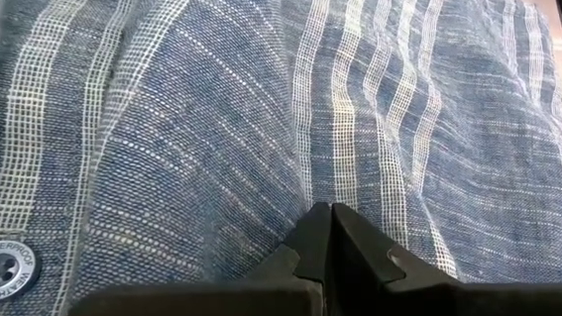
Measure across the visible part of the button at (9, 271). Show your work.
Real size ≈ 1.3 cm
Opposite edges: (9, 241), (9, 297)
Apparent size = 297 − 241 = 56 px
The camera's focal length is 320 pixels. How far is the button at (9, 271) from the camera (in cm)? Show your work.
Distance from the camera = focal length × real size / apparent size = 320 × 1.3 / 56 = 7.4 cm
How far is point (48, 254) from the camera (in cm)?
7.9
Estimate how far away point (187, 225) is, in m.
0.079
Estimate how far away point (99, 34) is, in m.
0.098
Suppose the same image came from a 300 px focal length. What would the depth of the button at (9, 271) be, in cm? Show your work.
Distance from the camera = focal length × real size / apparent size = 300 × 1.3 / 56 = 7.0 cm
